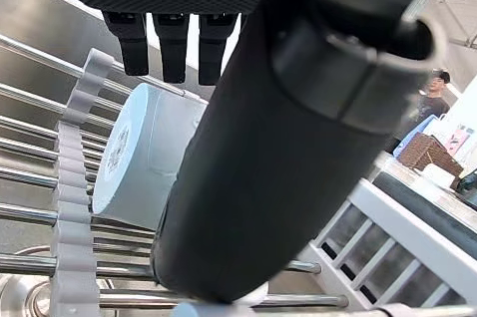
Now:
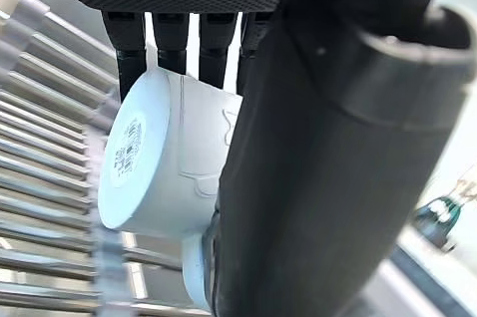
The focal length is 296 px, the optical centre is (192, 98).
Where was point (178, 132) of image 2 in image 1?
moved
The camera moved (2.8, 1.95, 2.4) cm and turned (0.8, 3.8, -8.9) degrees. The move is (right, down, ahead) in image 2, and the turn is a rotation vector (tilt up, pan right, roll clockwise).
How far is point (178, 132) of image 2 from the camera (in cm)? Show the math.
In image 1: it moved, so can't triangulate
Depth ≈ 9.8 cm
